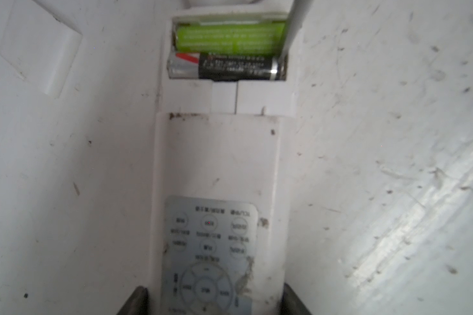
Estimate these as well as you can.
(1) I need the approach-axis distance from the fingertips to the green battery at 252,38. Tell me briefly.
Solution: Approx. 2.9 cm.
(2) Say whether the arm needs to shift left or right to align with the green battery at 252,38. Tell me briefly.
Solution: Right, that's it.
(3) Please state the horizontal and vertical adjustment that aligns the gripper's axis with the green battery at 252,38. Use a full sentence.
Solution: Move the gripper 1.6 cm to the right and 9.2 cm up.
